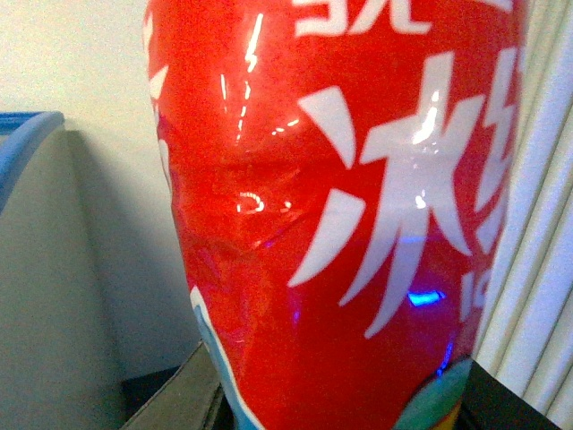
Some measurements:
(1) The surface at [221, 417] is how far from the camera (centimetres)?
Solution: It's about 6.7 centimetres away.
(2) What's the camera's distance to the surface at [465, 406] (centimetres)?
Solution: Approximately 6.4 centimetres.
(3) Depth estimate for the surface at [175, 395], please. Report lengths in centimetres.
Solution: Approximately 6.4 centimetres.
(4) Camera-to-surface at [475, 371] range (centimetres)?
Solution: Depth: 7.2 centimetres.
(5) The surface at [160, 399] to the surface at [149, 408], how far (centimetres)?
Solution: About 0.2 centimetres, straight-line.
